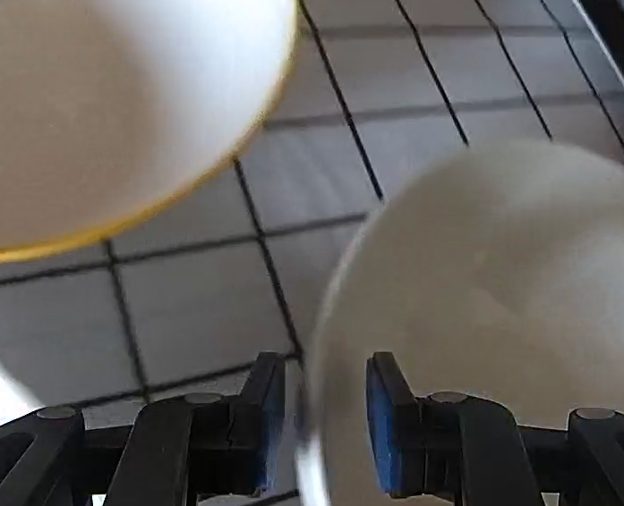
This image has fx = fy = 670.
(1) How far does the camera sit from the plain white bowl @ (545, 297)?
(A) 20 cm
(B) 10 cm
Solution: (A) 20 cm
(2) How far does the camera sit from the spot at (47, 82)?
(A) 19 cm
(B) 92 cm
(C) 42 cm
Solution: (A) 19 cm
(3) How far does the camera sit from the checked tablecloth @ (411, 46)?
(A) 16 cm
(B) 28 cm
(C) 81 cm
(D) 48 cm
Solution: (B) 28 cm
